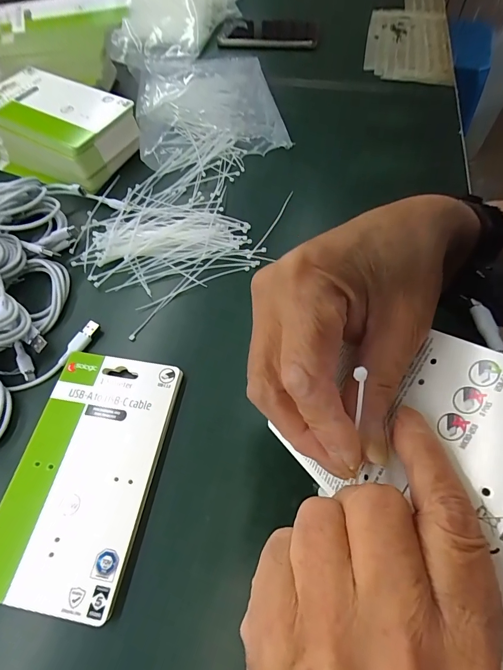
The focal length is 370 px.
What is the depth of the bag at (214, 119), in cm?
50.8
